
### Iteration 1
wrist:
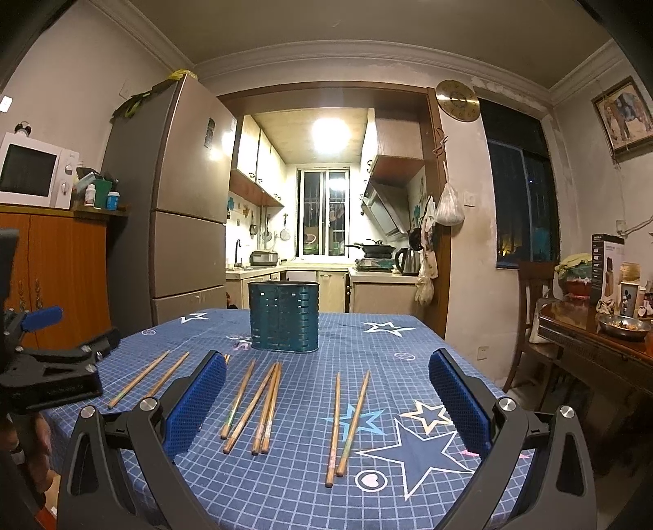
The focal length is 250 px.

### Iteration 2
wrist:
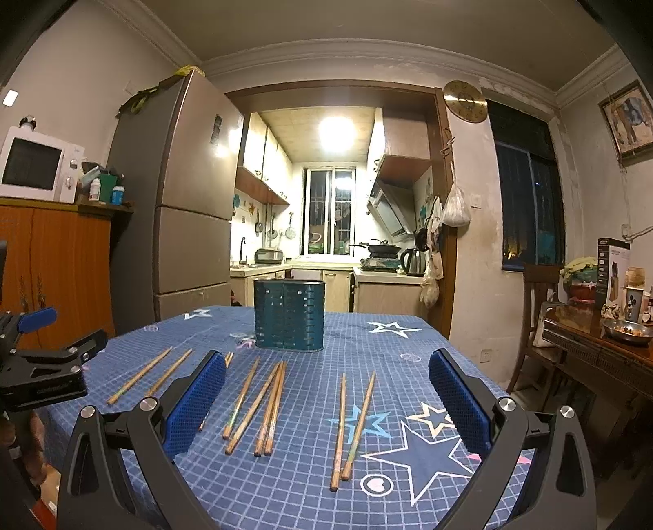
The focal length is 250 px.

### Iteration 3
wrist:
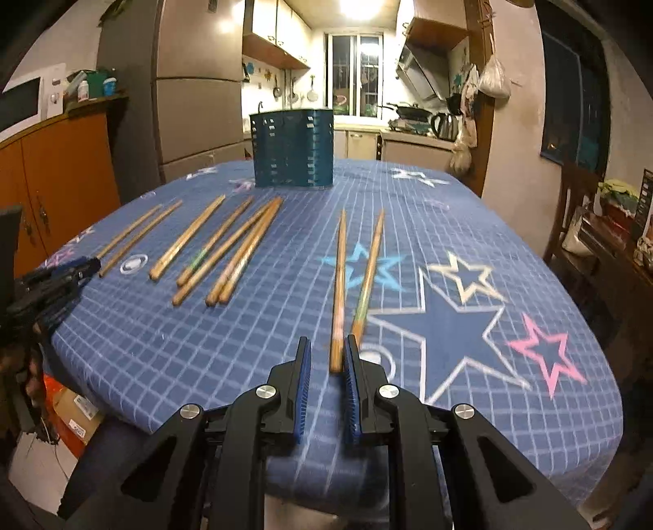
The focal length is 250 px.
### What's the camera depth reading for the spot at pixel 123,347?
0.12 metres

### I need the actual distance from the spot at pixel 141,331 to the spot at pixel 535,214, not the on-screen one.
1.75 metres

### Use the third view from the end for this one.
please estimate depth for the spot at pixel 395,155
1.61 metres

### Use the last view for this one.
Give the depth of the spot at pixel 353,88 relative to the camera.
2.67 metres

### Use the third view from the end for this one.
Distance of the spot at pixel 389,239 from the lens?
2.81 metres

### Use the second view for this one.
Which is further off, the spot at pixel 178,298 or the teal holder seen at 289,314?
the spot at pixel 178,298

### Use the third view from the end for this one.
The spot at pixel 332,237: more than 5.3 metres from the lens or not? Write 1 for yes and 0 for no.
0

